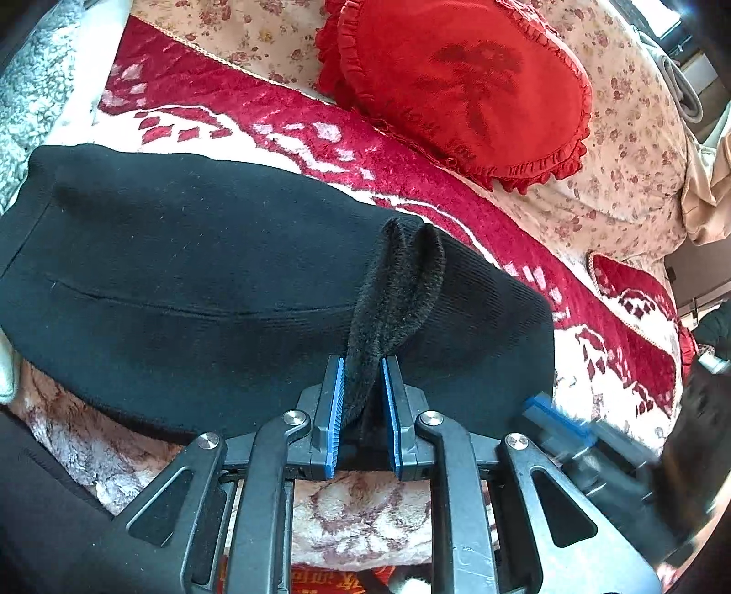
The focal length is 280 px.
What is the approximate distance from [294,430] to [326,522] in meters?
0.108

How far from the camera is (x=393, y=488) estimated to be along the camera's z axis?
141 mm

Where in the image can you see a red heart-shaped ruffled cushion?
[460, 87]

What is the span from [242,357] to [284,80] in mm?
410

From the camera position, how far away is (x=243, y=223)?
12.5 centimetres

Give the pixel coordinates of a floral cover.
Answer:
(639, 137)

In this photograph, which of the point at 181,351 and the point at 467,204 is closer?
the point at 181,351

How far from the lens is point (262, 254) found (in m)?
0.125

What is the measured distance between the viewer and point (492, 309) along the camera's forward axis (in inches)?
6.16

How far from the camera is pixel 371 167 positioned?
0.222m

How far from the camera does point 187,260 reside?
4.34 inches

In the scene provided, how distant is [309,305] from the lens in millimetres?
126

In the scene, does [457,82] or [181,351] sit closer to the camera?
[181,351]

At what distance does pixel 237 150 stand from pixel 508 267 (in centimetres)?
26.1

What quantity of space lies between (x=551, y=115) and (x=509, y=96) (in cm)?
7.4

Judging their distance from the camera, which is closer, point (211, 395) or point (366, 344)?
point (211, 395)

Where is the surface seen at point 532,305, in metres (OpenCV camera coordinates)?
(0.122, 0.005, 0.175)

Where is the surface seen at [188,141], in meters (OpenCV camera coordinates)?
(-0.138, -0.126, 0.167)

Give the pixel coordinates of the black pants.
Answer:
(191, 255)

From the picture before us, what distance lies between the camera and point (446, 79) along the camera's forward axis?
24.1 centimetres
